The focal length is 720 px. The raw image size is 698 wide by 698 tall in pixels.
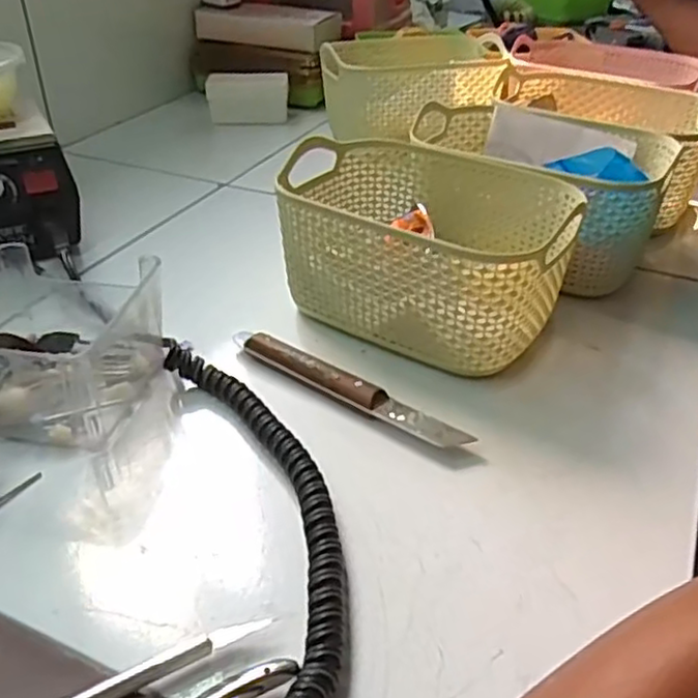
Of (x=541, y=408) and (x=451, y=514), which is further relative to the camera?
(x=541, y=408)

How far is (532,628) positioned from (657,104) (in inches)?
18.81

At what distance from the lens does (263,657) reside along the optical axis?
26.2cm

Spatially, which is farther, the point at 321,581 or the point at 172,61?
the point at 172,61

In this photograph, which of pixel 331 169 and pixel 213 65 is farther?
pixel 213 65

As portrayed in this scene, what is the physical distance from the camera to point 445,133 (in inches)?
21.46

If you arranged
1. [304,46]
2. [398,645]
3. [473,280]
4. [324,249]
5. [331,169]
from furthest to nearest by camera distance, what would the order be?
[304,46]
[331,169]
[324,249]
[473,280]
[398,645]

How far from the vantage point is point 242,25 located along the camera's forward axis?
81.5 cm

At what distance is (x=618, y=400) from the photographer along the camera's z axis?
38.1 centimetres

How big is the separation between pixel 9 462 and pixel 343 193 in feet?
0.86

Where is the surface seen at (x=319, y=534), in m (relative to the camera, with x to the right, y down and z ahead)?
(-0.012, 0.077, 0.297)

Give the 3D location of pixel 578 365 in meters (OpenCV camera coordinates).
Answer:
(0.130, 0.009, 0.409)

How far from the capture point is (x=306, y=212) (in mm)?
398

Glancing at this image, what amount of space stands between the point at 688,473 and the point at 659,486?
1.8 centimetres

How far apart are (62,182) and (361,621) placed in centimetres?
36.7

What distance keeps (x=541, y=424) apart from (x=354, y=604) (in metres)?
0.14

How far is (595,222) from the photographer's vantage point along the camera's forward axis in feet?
1.41

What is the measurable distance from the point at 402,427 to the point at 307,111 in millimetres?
541

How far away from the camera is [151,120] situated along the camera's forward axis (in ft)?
2.49

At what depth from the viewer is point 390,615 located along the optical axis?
0.28m

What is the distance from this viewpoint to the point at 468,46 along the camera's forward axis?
728 millimetres

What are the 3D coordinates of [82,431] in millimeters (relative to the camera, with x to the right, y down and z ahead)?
(-131, 40, 353)

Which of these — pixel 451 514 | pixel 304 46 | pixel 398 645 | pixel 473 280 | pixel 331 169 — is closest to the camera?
pixel 398 645
